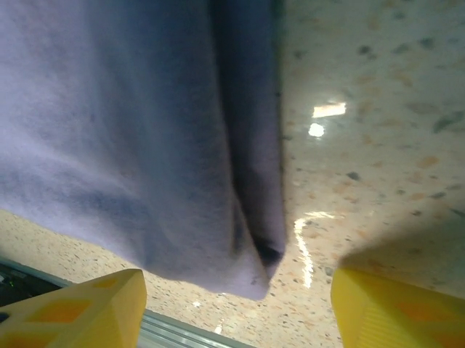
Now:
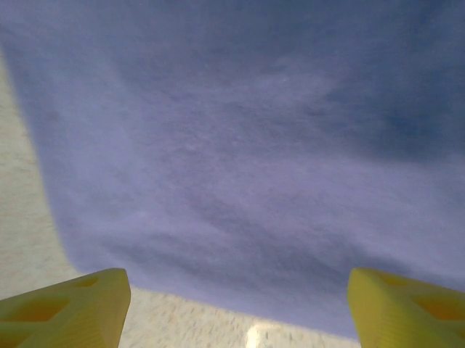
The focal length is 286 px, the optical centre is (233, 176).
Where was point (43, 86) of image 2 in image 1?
out of view
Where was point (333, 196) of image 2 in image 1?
out of view
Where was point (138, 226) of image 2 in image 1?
out of view
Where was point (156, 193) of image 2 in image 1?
out of view
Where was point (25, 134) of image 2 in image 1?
out of view
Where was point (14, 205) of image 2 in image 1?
out of view
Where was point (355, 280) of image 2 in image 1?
on the gripper
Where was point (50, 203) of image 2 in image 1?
out of view
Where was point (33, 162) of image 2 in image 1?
out of view
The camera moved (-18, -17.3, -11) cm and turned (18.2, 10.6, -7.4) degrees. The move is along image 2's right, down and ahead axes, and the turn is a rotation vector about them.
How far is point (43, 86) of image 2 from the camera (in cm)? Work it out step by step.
Match in image 1: out of view, so can't triangulate
Estimated depth ≈ 19.5 cm
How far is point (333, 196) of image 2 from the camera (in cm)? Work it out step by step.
Match in image 1: out of view, so can't triangulate
Estimated depth ≈ 15.3 cm
